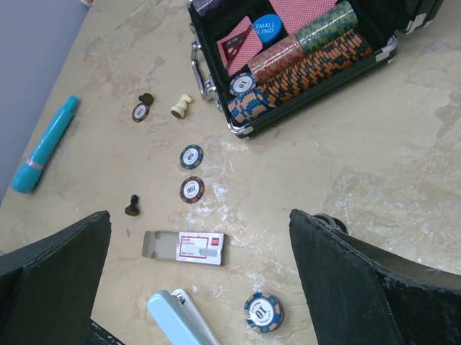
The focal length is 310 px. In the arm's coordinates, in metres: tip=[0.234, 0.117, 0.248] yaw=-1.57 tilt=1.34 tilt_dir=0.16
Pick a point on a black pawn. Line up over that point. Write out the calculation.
Black pawn: pixel (132, 210)
Where the gripper would land: (317, 290)
Offset right in the picture ≈ -0.250 m
Offset up in the picture ≈ 0.129 m
Picture right, in the arm's axes = (cos(yaw), sin(yaw)) = (cos(-1.57), sin(-1.57)) = (0.001, -1.000)
Picture up, in the arm's axes = (-sin(yaw), cos(yaw)) = (1.000, 0.001)
Move = offset right × picture right + offset up × picture up = -0.250 × (0.001, -1.000) + 0.129 × (1.000, 0.001) = (0.129, 0.250) m
Target = tip + move = (0.234, 0.117) + (0.129, 0.250) = (0.363, 0.367) m
Length of the move = √(0.129² + 0.250²) = 0.281 m
Lined up to begin with (within 0.02 m)? 0.281 ≥ 0.02, so no
